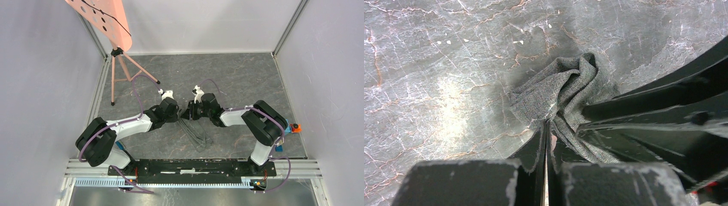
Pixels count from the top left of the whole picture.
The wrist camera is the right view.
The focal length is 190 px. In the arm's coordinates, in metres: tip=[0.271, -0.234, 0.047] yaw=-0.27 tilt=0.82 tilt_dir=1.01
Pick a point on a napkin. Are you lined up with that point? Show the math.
Napkin: pixel (561, 88)
Spot straight below the gripper: (536, 118)
Error right in the image ≈ 0.015 m
Error up in the image ≈ 0.030 m
Image right, in the arm's axes = (cos(yaw), sin(yaw)) = (cos(-0.27), sin(-0.27)) = (0.964, -0.267)
Image up, in the arm's axes = (-sin(yaw), cos(yaw)) = (0.267, 0.964)
Move = error right · image right + error up · image up = 0.015 · (0.964, -0.267) + 0.030 · (0.267, 0.964) = (0.022, 0.025) m
New position = tip + move = (0.271, -0.234) + (0.022, 0.025) = (0.293, -0.209) m
Length of the move = √(0.022² + 0.025²) = 0.033 m
Lined up (within 0.02 m)? 0.033 ≥ 0.02, so no
